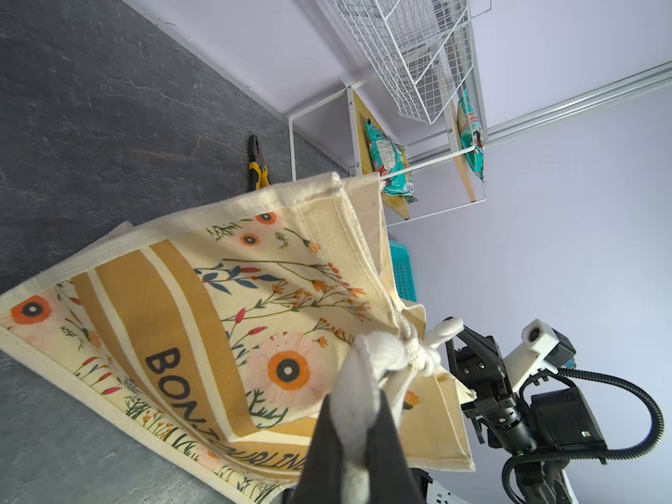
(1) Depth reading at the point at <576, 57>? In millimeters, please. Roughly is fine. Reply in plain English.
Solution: Depth: 585 millimeters.
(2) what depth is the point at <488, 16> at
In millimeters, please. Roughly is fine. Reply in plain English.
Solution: Close to 475 millimeters.
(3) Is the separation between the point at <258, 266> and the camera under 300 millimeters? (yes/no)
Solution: yes
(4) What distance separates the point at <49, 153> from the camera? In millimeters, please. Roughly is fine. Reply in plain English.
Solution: Looks like 288 millimeters.
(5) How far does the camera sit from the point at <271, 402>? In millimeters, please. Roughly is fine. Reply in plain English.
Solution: Roughly 182 millimeters.
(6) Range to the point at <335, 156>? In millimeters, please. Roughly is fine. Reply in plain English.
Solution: Estimated at 819 millimeters.
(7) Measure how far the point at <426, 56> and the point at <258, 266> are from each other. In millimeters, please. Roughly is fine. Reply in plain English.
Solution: About 535 millimeters, straight-line.
